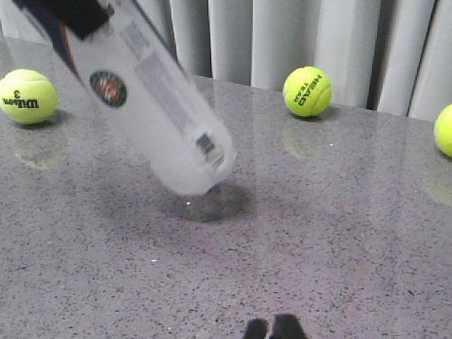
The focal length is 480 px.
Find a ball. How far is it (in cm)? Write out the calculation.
Position in the image: (26, 94)
Edge pixels: (8, 115), (46, 77)
Apparent size = √((46 − 8)² + (115 − 77)²) = 54 px
Physical size ≈ 6.6 cm
Distance from the camera = focal length × physical size ÷ apparent size = 480 × 6.6 ÷ 54 = 58.7 cm
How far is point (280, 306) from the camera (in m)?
0.364
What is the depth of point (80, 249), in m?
0.416
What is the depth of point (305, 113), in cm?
65.8
